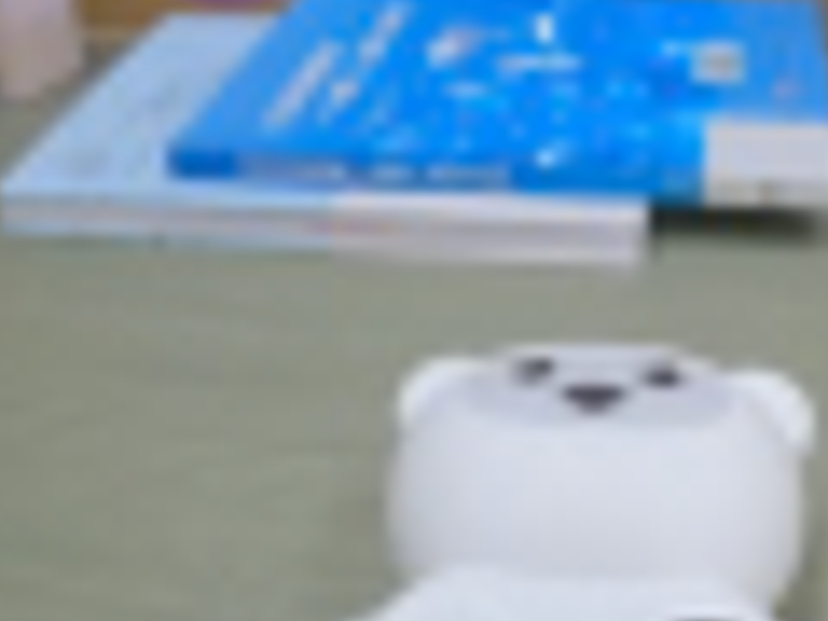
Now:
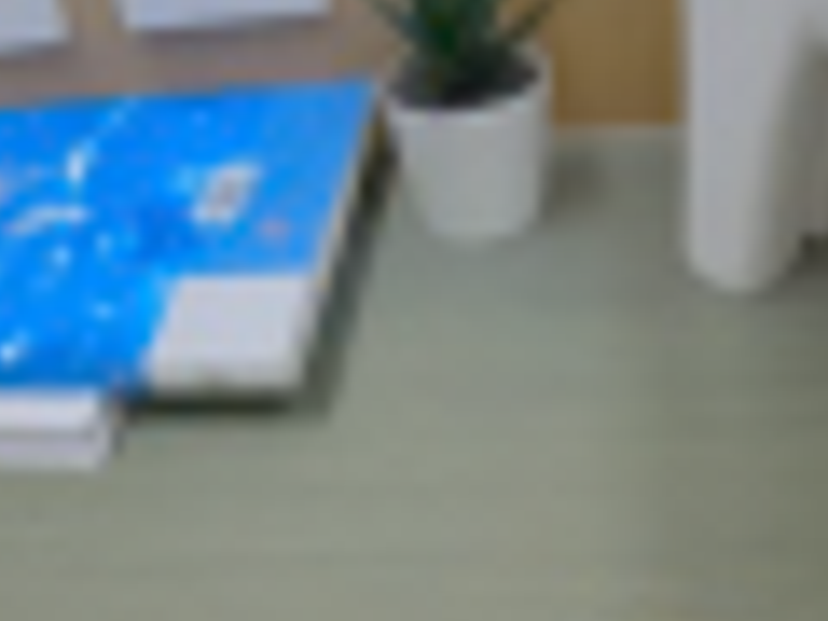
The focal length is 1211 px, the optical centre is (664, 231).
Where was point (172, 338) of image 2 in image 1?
[720, 158]
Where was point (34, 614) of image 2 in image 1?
hidden
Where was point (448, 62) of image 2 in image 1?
out of view
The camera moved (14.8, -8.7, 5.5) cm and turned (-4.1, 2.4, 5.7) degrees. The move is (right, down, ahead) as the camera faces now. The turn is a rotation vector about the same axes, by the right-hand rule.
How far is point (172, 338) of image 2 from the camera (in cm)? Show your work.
Match in image 1: (720, 158)
Lens distortion: too large to triangulate
Estimated depth ≈ 34.9 cm
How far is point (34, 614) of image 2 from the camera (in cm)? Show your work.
Match in image 1: hidden, so can't triangulate
Estimated depth ≈ 29.6 cm
